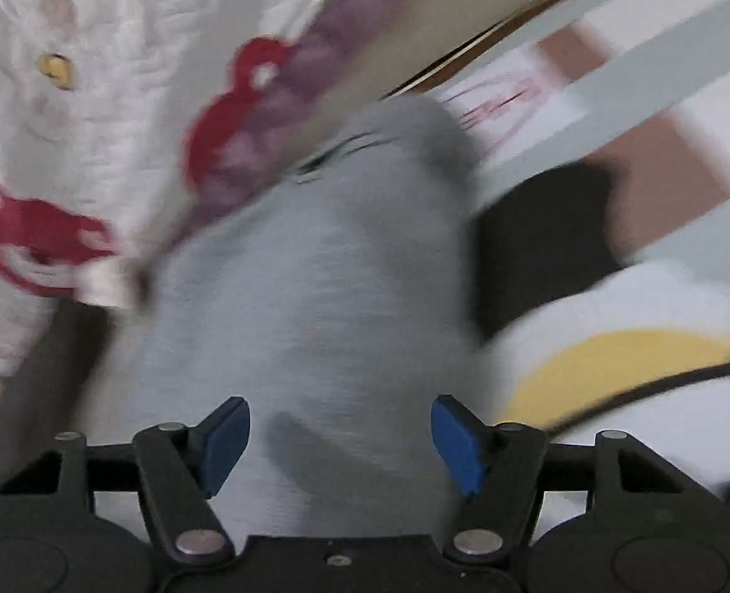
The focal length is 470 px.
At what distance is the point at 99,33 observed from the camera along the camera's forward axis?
1.000 feet

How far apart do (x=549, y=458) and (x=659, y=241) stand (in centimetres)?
15.1

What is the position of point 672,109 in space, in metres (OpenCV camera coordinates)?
(0.172, -0.103, 0.204)

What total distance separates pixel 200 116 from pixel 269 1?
0.127m

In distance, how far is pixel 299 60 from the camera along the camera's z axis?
35.3cm

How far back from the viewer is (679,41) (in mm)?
213

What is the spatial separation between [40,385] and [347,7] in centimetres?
46.9

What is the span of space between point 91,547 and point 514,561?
57 millimetres

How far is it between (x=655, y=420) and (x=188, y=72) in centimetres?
40.6

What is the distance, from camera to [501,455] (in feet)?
0.270

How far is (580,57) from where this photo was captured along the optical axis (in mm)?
266

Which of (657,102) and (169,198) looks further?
(169,198)

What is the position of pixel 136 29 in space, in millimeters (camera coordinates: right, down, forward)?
(-187, -223, 309)

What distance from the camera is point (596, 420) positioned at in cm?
17.0

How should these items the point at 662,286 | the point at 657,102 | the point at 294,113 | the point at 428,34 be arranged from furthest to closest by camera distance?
1. the point at 294,113
2. the point at 428,34
3. the point at 657,102
4. the point at 662,286

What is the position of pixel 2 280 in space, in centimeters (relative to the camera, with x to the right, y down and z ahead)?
(-52.6, -2.5, 53.3)

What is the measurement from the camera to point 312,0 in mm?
312

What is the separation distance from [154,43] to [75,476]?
1.226 ft

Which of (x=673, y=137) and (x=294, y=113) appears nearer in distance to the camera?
(x=673, y=137)

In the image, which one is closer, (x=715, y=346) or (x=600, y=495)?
(x=600, y=495)

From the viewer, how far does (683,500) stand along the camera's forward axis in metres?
0.059

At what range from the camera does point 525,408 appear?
195mm

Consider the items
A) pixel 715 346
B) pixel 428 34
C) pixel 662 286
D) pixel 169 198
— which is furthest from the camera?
pixel 169 198
